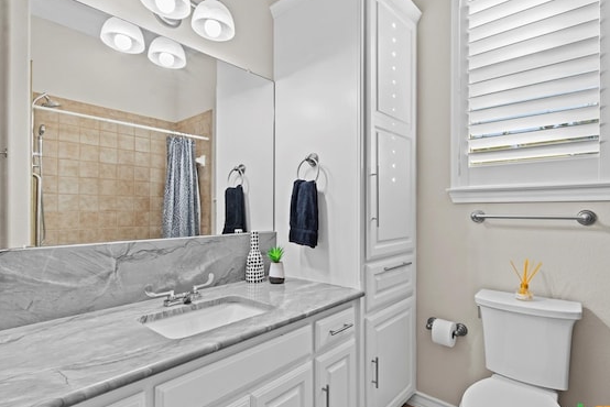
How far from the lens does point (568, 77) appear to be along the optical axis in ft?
5.13

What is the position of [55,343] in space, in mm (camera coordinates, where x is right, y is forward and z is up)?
(-724, 1031, -408)

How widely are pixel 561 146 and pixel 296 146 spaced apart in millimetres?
1294

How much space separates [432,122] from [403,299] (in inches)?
41.3

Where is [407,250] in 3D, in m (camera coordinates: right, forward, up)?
(0.60, 2.00, -0.27)

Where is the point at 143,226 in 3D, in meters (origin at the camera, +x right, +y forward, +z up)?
(-0.69, 1.50, -0.10)

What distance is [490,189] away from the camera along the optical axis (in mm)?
1781

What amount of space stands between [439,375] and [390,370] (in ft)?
1.23

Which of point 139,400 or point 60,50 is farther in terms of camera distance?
point 60,50

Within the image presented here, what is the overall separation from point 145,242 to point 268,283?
0.63 m

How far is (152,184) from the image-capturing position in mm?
1546

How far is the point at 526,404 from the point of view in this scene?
54.4 inches

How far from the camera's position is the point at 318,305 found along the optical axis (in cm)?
140

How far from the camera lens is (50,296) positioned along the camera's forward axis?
1.22 metres

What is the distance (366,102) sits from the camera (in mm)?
1669

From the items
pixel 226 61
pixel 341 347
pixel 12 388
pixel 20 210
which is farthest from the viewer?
pixel 226 61

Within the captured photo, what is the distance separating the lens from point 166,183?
1597 millimetres

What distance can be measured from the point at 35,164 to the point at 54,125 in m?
0.16

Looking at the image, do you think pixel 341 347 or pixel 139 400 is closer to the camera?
pixel 139 400

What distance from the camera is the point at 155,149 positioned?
1.56m

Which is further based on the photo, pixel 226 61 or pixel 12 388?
pixel 226 61

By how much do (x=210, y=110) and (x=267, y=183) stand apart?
0.49 m

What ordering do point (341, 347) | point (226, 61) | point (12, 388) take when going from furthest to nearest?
1. point (226, 61)
2. point (341, 347)
3. point (12, 388)
